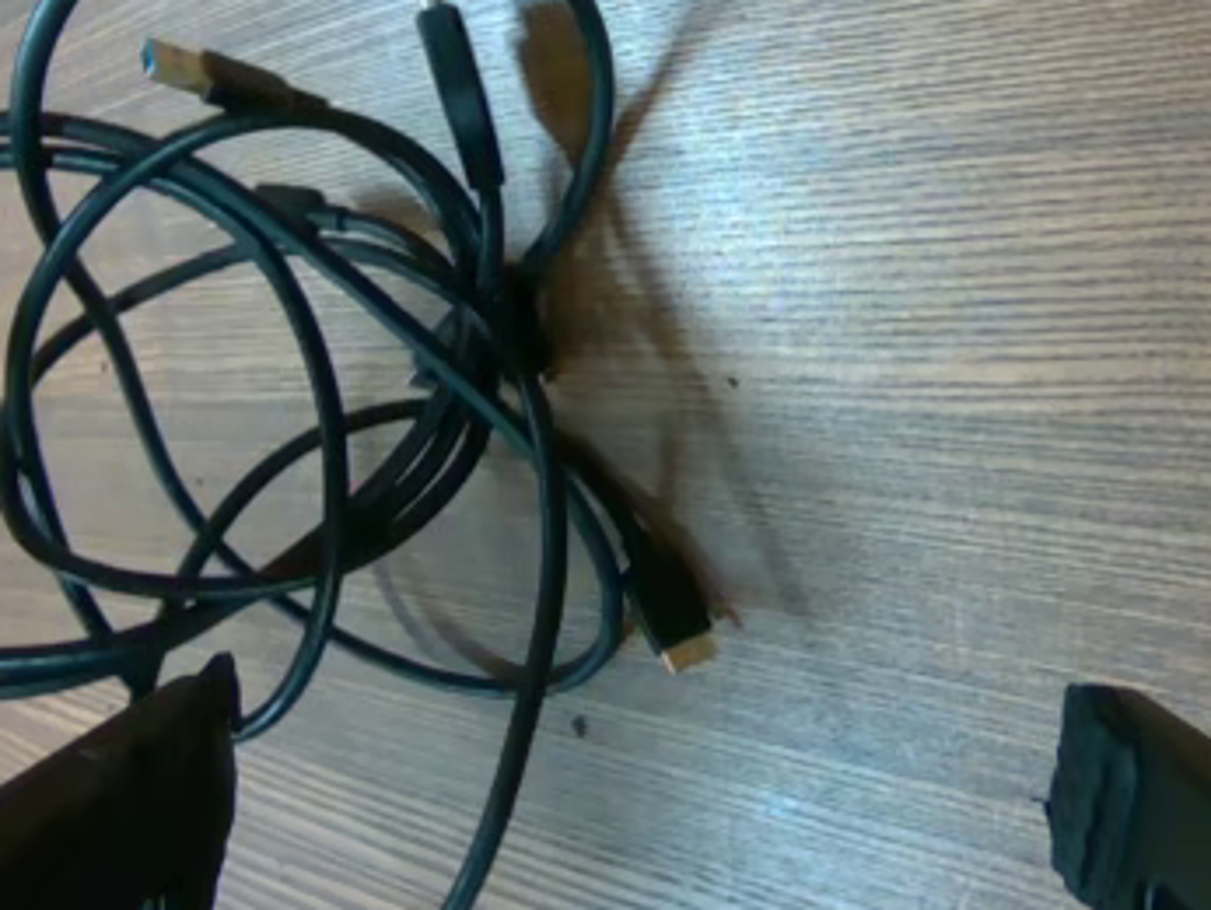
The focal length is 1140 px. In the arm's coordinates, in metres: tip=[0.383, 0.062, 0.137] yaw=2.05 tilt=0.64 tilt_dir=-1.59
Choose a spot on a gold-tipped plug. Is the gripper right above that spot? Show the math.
Gold-tipped plug: at (680, 638)
Spot straight below the gripper: (1084, 420)
Offset right in the picture: about -0.088 m
Offset up in the picture: about -0.063 m
Picture right, in the arm's axes = (cos(yaw), sin(yaw)) = (cos(2.05), sin(2.05)) = (-0.461, 0.887)
Picture up, in the arm's axes = (-sin(yaw), cos(yaw)) = (-0.887, -0.461)
Move = offset right * picture right + offset up * picture up = -0.088 * (-0.461, 0.887) + (-0.063) * (-0.887, -0.461) = (0.096, -0.049) m
Target = tip + move = (0.383, 0.062) + (0.096, -0.049) = (0.479, 0.013) m
Distance to move = sqrt(0.096^2 + (-0.049)^2) = 0.108 m
Lined up (within 0.02 m)? 0.108 >= 0.02, so no
